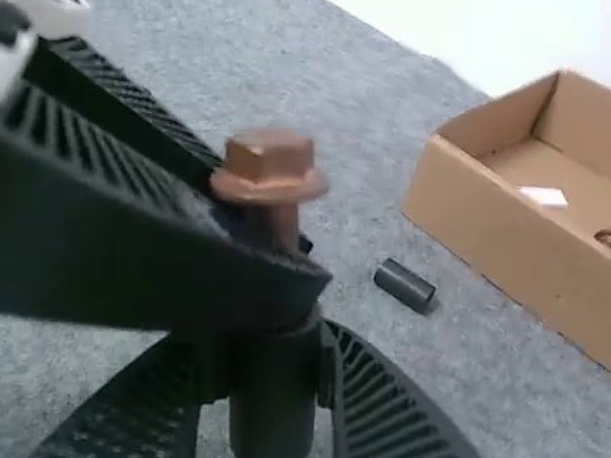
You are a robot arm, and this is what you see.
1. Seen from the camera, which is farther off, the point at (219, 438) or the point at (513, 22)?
The point at (513, 22).
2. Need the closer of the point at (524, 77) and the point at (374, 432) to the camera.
The point at (374, 432).
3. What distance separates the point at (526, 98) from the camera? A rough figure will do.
0.45 m.
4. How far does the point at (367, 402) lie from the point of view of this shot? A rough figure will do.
0.10 m.
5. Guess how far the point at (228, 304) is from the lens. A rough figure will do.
0.10 m.
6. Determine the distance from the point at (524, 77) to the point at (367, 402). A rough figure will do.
0.50 m.
